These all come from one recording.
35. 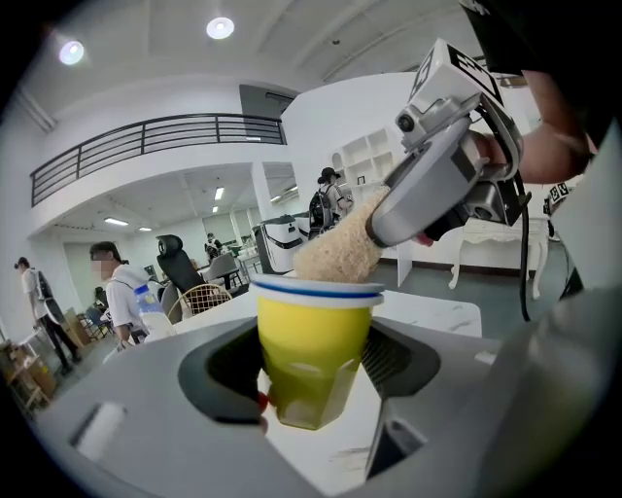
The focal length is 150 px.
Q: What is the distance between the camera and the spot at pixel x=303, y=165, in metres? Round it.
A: 2.9
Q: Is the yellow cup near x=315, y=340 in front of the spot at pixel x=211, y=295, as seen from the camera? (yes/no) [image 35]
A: yes
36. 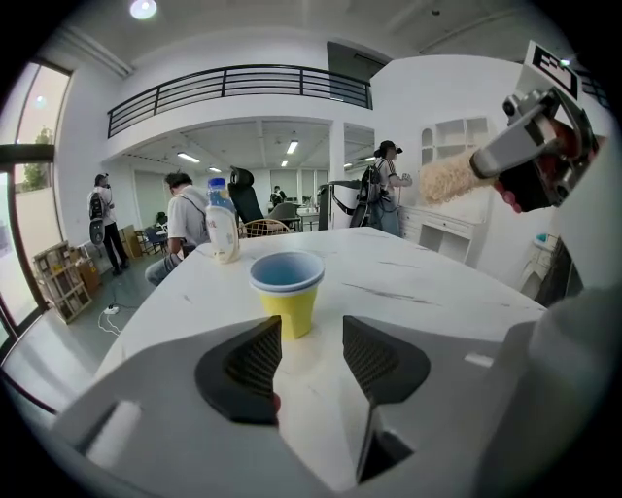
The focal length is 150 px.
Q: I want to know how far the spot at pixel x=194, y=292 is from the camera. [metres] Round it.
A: 0.2
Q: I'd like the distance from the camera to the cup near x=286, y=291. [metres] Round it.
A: 0.1
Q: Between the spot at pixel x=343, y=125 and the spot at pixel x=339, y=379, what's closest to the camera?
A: spot at pixel x=339, y=379
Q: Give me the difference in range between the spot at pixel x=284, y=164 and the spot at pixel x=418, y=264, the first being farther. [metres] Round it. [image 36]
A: 4.6
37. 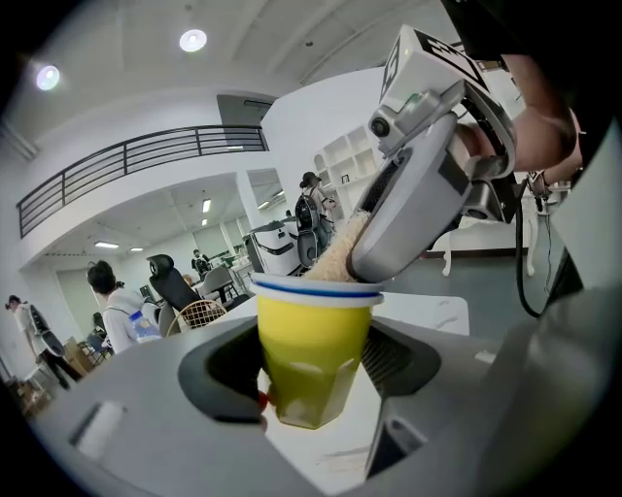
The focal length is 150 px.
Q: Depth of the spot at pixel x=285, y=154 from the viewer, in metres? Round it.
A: 2.8
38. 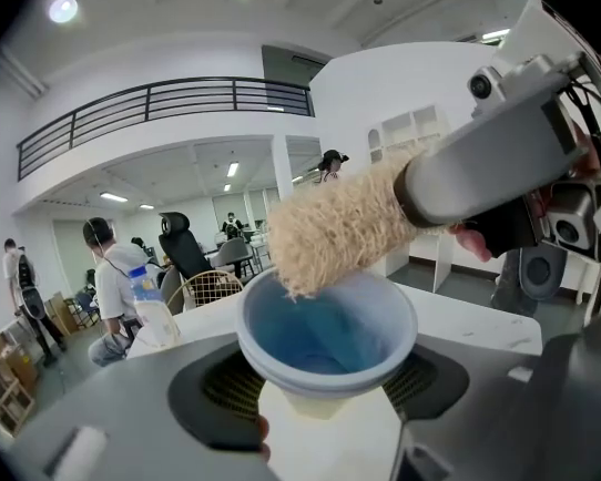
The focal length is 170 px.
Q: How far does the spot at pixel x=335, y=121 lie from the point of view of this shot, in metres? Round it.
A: 2.6
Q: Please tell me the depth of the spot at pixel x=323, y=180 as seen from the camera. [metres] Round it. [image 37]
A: 2.2
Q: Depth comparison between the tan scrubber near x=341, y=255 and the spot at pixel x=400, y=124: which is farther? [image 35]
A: spot at pixel x=400, y=124
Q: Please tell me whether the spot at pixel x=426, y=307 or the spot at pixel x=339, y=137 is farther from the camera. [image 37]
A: spot at pixel x=339, y=137
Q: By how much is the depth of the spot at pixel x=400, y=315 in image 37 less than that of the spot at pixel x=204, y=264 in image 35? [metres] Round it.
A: 4.9
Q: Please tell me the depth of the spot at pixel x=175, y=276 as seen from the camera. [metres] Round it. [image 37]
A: 1.0
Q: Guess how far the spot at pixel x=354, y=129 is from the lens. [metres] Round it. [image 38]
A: 2.3
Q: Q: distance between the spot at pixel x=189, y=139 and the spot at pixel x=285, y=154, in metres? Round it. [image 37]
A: 2.1
